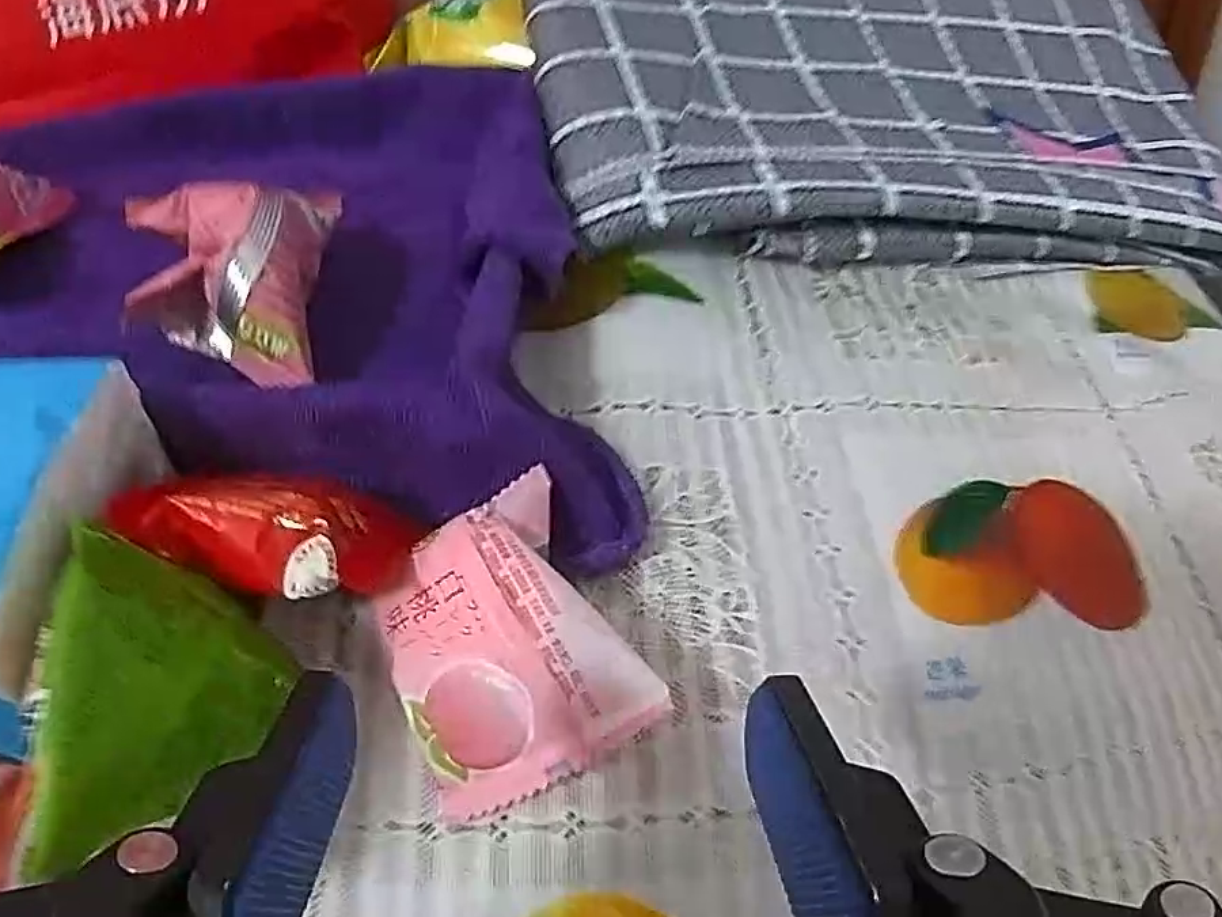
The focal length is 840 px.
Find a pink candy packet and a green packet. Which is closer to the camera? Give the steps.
Pink candy packet: pixel (519, 667), depth ≈ 17.2 cm
Green packet: pixel (139, 679), depth ≈ 13.9 cm
Depths: 13.9 < 17.2
Closer: green packet
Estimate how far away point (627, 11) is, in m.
0.322
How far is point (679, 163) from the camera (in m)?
0.278
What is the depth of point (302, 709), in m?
0.100
